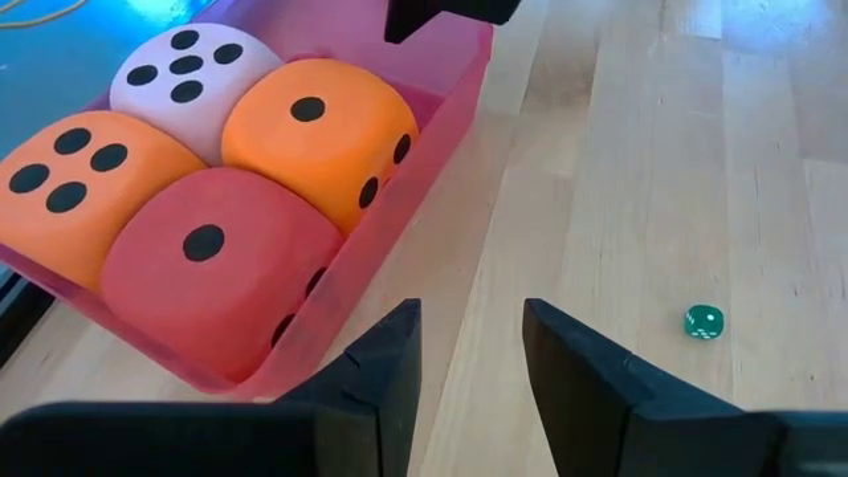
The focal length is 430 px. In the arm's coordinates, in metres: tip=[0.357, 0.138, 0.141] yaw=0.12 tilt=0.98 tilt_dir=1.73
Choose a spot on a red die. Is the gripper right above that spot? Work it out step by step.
Red die: at (225, 249)
Going straight down, the gripper lands at: (462, 433)
Error right in the picture ≈ -0.093 m
Error up in the picture ≈ 0.048 m
Picture right, in the arm's axes = (cos(yaw), sin(yaw)) = (cos(0.12), sin(0.12)) = (0.993, 0.120)
Picture up, in the arm's axes = (-sin(yaw), cos(yaw)) = (-0.120, 0.993)
Move = error right * picture right + error up * picture up = -0.093 * (0.993, 0.120) + 0.048 * (-0.120, 0.993) = (-0.098, 0.037) m
New position = tip + move = (0.357, 0.138) + (-0.098, 0.037) = (0.259, 0.175) m
Distance to move = sqrt((-0.098)^2 + 0.037^2) = 0.105 m
Lined up (within 0.02 m)? 0.105 >= 0.02, so no
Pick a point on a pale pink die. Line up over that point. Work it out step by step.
Pale pink die: at (183, 78)
Going straight down, the gripper lands at: (462, 433)
Error right in the picture ≈ -0.138 m
Error up in the picture ≈ 0.148 m
Picture right, in the arm's axes = (cos(yaw), sin(yaw)) = (cos(0.12), sin(0.12)) = (0.993, 0.120)
Picture up, in the arm's axes = (-sin(yaw), cos(yaw)) = (-0.120, 0.993)
Move = error right * picture right + error up * picture up = -0.138 * (0.993, 0.120) + 0.148 * (-0.120, 0.993) = (-0.155, 0.130) m
New position = tip + move = (0.357, 0.138) + (-0.155, 0.130) = (0.202, 0.268) m
Distance to move = sqrt((-0.155)^2 + 0.130^2) = 0.202 m
Already lined up (within 0.02 m)? 0.202 >= 0.02, so no
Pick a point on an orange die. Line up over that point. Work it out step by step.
Orange die: at (319, 130)
Going straight down, the gripper lands at: (462, 433)
Error right in the picture ≈ -0.062 m
Error up in the picture ≈ 0.110 m
Picture right, in the arm's axes = (cos(yaw), sin(yaw)) = (cos(0.12), sin(0.12)) = (0.993, 0.120)
Picture up, in the arm's axes = (-sin(yaw), cos(yaw)) = (-0.120, 0.993)
Move = error right * picture right + error up * picture up = -0.062 * (0.993, 0.120) + 0.110 * (-0.120, 0.993) = (-0.075, 0.102) m
New position = tip + move = (0.357, 0.138) + (-0.075, 0.102) = (0.282, 0.240) m
Distance to move = sqrt((-0.075)^2 + 0.102^2) = 0.127 m
Already lined up (within 0.02 m)? 0.127 >= 0.02, so no
